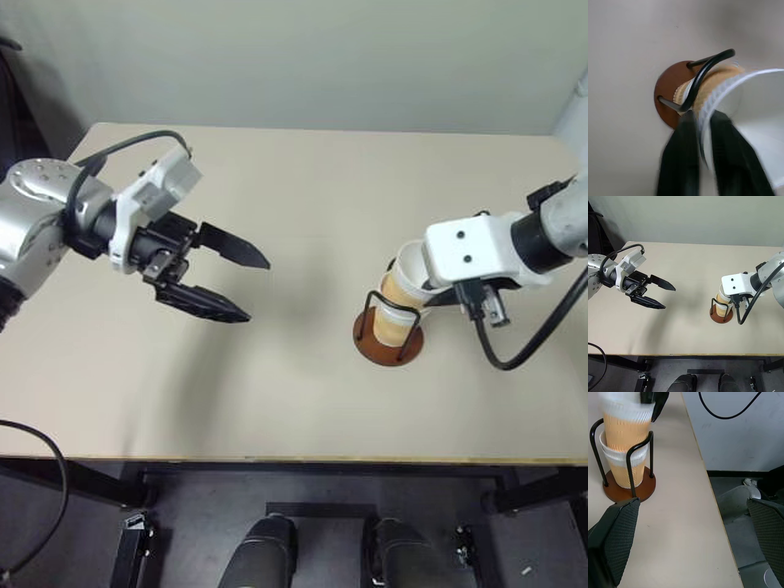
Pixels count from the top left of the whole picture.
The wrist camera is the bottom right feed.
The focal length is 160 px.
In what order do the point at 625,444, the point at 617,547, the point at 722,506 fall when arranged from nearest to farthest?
the point at 617,547
the point at 625,444
the point at 722,506

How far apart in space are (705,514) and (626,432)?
204mm

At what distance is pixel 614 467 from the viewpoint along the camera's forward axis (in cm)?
24.4

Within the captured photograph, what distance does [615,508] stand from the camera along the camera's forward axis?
7.3 centimetres

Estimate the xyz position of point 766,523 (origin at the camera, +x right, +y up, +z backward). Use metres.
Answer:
(0.042, -0.017, -0.085)

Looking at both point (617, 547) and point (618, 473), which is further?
point (618, 473)

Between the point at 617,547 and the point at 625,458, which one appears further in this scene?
the point at 625,458

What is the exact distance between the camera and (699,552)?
268 millimetres

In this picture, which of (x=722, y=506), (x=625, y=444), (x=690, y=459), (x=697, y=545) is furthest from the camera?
(x=722, y=506)

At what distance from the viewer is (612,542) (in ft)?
0.205

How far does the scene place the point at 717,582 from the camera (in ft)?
0.808

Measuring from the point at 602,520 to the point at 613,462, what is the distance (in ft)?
0.621

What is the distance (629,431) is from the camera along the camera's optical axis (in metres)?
0.196

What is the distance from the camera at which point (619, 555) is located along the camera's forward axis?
69mm

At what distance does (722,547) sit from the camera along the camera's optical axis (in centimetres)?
28.3

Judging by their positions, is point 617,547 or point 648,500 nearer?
point 617,547

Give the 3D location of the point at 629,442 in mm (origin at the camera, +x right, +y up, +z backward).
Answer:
(-75, 63, -208)

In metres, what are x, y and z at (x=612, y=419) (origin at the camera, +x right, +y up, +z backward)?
(-0.087, 0.083, -0.183)

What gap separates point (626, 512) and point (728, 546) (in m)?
0.250

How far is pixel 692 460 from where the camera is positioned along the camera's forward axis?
39.8 centimetres

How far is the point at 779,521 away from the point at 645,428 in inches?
7.42

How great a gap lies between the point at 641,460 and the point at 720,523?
0.186 meters

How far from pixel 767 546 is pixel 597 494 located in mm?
288
